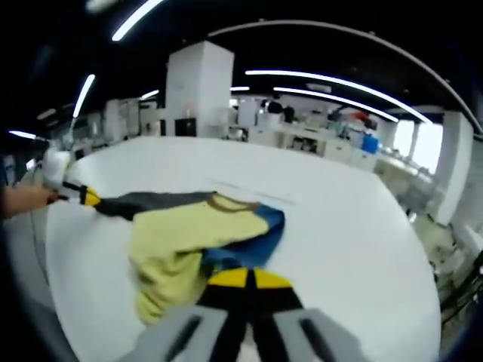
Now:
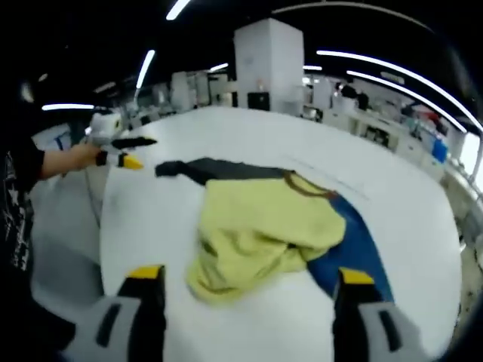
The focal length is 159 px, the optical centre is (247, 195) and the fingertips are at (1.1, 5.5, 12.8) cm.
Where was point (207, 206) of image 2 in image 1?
[136, 238]
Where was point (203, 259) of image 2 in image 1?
[144, 290]
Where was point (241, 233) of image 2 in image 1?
[169, 257]
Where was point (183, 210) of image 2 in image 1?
[116, 247]
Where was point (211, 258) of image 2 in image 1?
[149, 287]
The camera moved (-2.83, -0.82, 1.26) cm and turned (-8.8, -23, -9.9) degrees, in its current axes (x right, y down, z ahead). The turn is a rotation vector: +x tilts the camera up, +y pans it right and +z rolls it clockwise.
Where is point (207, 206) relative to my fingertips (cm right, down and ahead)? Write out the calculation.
Same point in image 1: (136, 238)
Lens distortion: too large to triangulate
Depth by eye ≈ 29.9 cm
Right of the camera = (x - centre x) * depth / focal length = (207 - 247) * 29.9 / 159 = -7.5 cm
Down from the camera = (y - centre y) * depth / focal length = (206 - 195) * 29.9 / 159 = 2.1 cm
Offset = (right, down, depth) - fingertips = (-7.5, 2.1, 29.9) - (1.1, 5.5, 12.8) = (-8.6, -3.4, 17.1) cm
Between the fingers? no
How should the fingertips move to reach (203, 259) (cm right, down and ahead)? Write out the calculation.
Same point in image 1: (144, 290)
Lens distortion: too large to triangulate
Depth by eye ≈ 21.5 cm
Right of the camera ≈ -6.5 cm
Down from the camera ≈ 9.5 cm
Offset = (right, down, depth) - fingertips = (-6.5, 9.5, 21.5) - (1.1, 5.5, 12.8) = (-7.6, 4.0, 8.7) cm
Between the fingers? no
